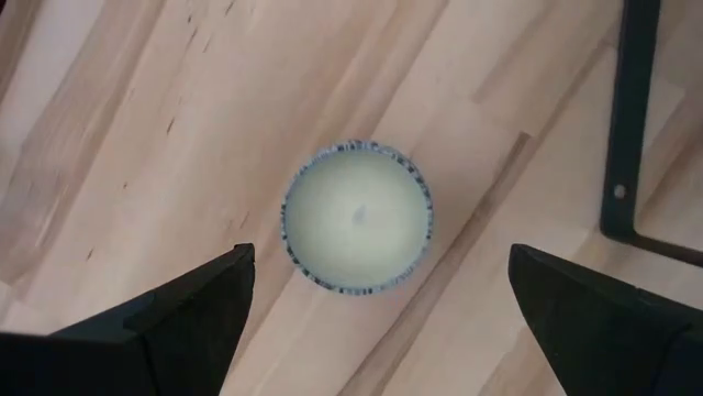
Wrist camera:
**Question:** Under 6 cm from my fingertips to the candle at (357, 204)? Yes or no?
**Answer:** yes

